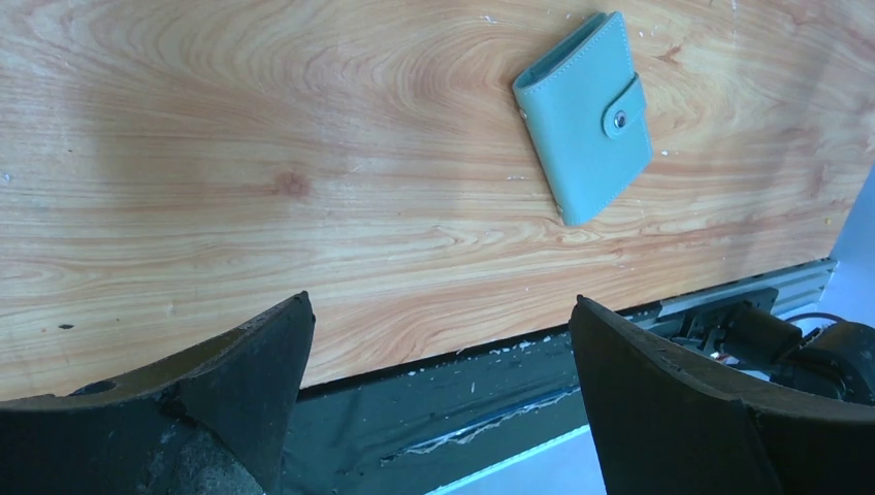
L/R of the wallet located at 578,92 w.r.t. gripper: Right.
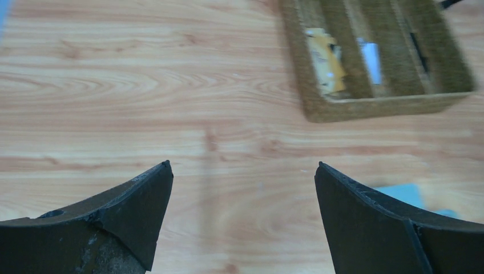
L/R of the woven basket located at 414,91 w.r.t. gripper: Right.
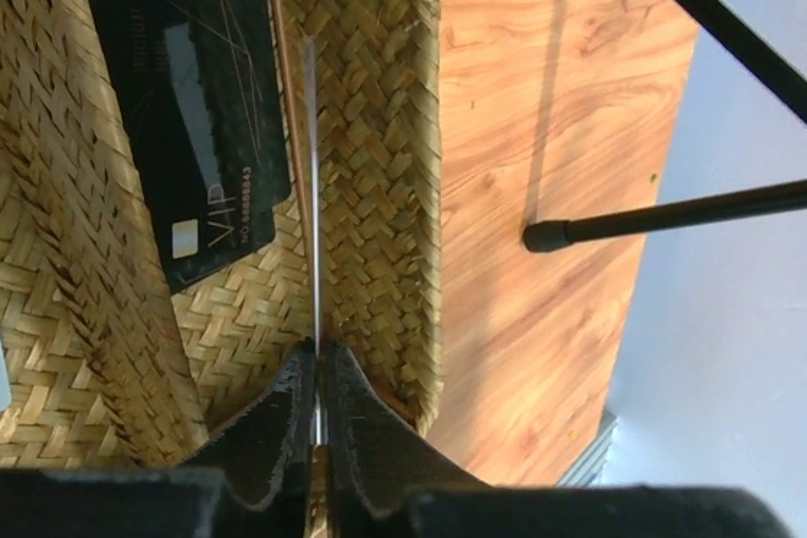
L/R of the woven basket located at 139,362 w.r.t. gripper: Left.
